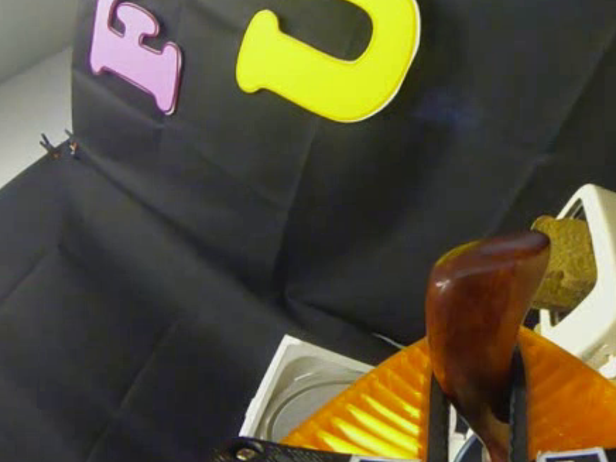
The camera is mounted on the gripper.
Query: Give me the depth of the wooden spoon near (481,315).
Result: around 9.6 cm
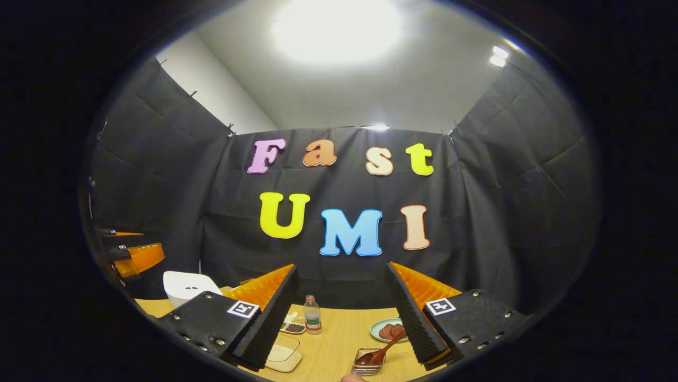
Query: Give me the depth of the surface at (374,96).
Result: around 182.0 cm
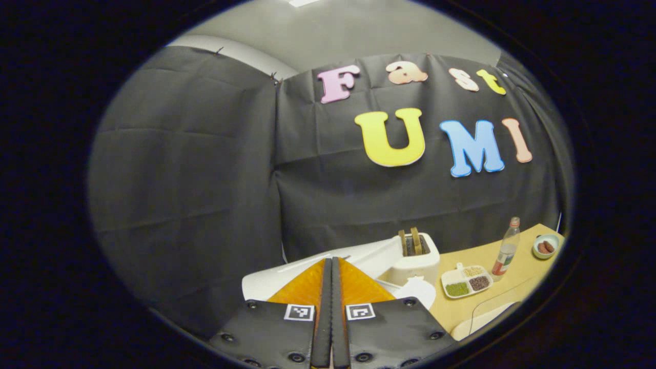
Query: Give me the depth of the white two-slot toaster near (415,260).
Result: around 33.5 cm
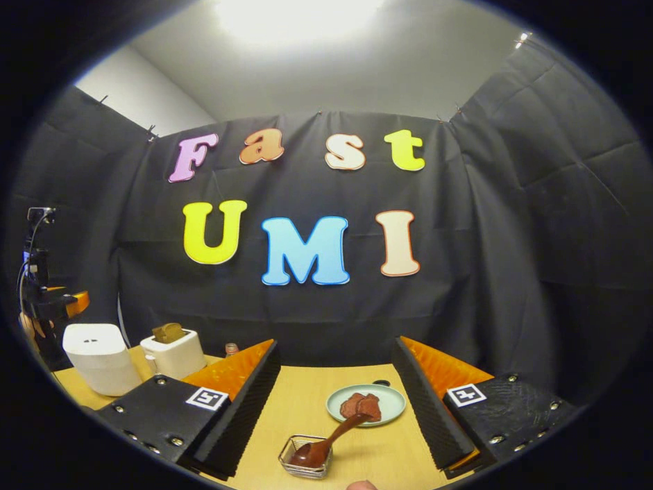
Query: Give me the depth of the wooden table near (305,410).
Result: around 41.6 cm
